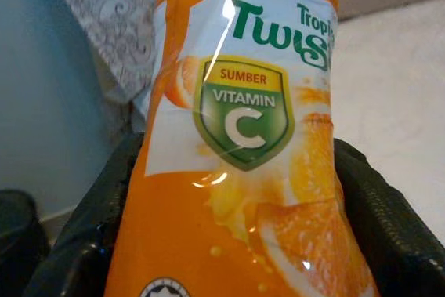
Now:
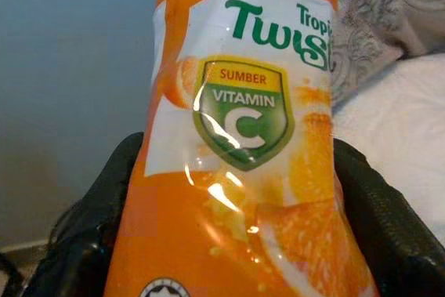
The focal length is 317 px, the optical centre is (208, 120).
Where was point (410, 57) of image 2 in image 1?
hidden
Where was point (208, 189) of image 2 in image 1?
moved
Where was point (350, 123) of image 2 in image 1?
hidden
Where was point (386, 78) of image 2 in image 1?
hidden
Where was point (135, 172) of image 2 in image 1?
on the gripper
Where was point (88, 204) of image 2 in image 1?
on the gripper
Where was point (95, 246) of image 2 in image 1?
on the gripper
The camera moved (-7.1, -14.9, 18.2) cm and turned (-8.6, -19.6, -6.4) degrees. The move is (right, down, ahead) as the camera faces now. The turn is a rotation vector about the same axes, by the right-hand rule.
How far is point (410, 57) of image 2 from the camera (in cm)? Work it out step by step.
Same point in image 1: hidden, so can't triangulate
Estimated depth ~ 47.6 cm
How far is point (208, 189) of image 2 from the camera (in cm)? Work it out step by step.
Same point in image 1: it moved, so can't triangulate
Estimated depth ~ 6.0 cm
